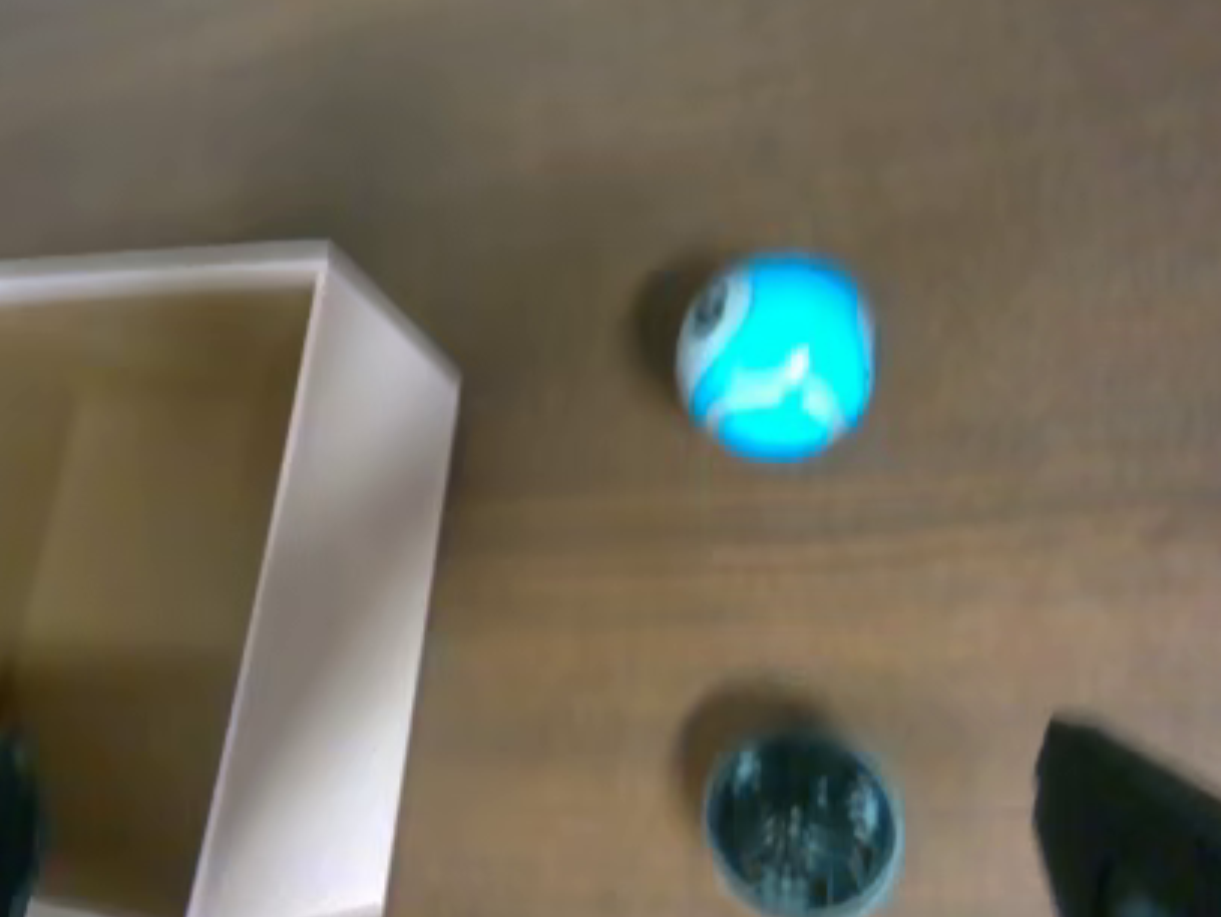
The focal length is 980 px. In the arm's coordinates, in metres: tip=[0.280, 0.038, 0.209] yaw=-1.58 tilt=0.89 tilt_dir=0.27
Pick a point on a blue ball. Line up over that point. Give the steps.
Blue ball: at (777, 335)
Spot straight below the gripper: (744, 828)
Gap right in the picture ≈ 0.026 m
Gap up in the picture ≈ 0.129 m
Picture right, in the arm's axes = (cos(yaw), sin(yaw)) = (cos(-1.58), sin(-1.58)) = (-0.009, -1.000)
Picture up, in the arm's axes = (-sin(yaw), cos(yaw)) = (1.000, -0.009)
Move = gap right × picture right + gap up × picture up = 0.026 × (-0.009, -1.000) + 0.129 × (1.000, -0.009) = (0.129, -0.027) m
New position = tip + move = (0.280, 0.038) + (0.129, -0.027) = (0.409, 0.011) m
Length of the move = √(0.129² + (-0.027)²) = 0.132 m
Lined up before moving (within 0.02 m)? 0.132 ≥ 0.02, so no
